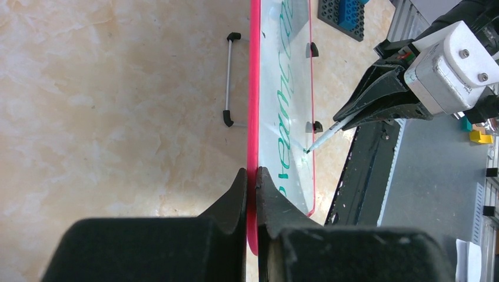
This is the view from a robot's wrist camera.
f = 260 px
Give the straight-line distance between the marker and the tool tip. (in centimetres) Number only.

20.5

